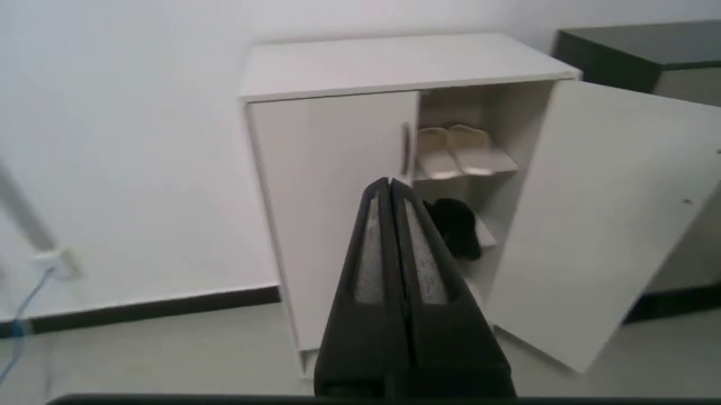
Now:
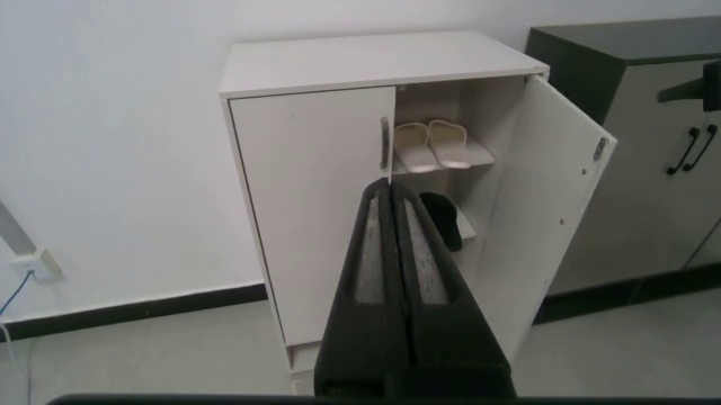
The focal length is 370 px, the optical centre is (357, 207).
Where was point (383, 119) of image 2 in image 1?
[405, 125]
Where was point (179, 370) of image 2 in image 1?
[193, 371]
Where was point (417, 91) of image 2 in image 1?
[439, 95]
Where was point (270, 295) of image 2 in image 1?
[285, 297]
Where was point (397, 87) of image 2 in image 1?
[419, 91]
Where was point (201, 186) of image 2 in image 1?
[218, 187]
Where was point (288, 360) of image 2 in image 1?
[301, 365]
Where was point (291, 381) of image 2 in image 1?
[302, 385]
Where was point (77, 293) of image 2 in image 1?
[95, 290]
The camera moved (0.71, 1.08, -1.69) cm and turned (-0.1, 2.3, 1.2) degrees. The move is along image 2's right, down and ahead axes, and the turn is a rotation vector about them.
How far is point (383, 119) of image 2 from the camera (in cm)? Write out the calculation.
Same point in image 1: (405, 125)
Lens distortion: small
Without the rotation = (405, 125) rotated by (0.1, -2.3, -1.2) degrees = (388, 124)
Shift in x = 388 - 383 = 5 px, too small to triangulate
Depth by eye ≈ 64.4 cm
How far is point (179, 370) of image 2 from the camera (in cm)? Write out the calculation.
Same point in image 1: (193, 371)
Lens distortion: small
Without the rotation = (193, 371) rotated by (0.1, -2.3, -1.2) degrees = (179, 377)
Shift in y = 377 - 370 = 7 px, too small to triangulate
Depth by eye ≈ 109.7 cm
